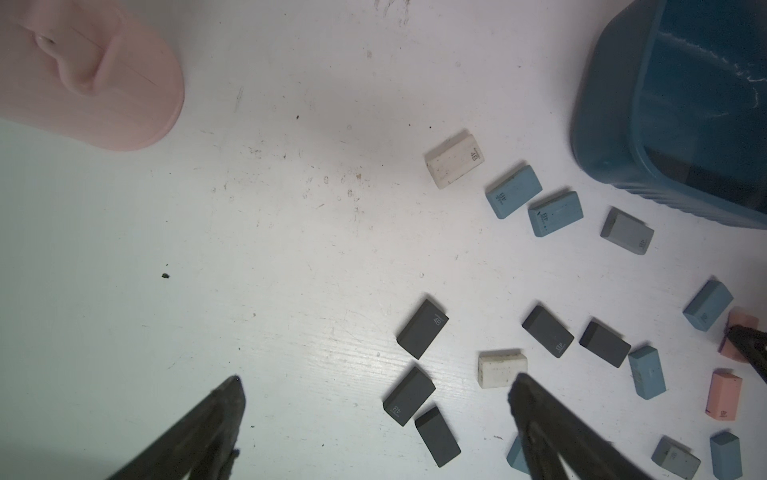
- pointing at the pink cup at pixel [104, 104]: required horizontal and vertical move
Answer in a sentence.
- The offset is 15.2 cm to the left and 8.2 cm up.
- Forward gap along the gripper's axis between gripper tips and the pink cup at pixel [104, 104]? Tell me briefly.
- I'd say 10.2 cm.
